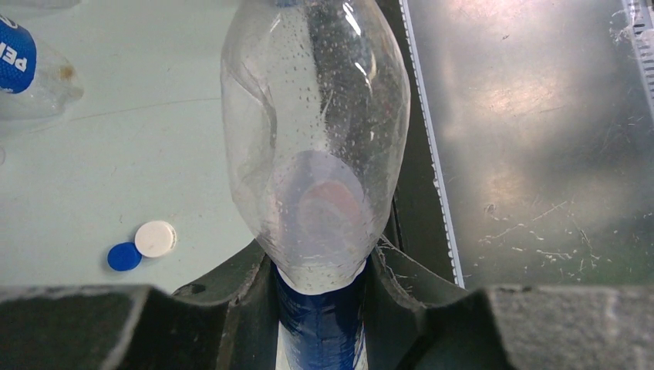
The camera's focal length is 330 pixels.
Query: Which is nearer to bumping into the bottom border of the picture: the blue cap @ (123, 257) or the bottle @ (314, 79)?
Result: the blue cap
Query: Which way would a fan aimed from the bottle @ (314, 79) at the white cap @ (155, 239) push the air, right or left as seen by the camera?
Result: left
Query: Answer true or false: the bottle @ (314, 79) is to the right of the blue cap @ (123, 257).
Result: true
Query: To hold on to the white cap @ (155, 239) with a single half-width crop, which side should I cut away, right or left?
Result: right
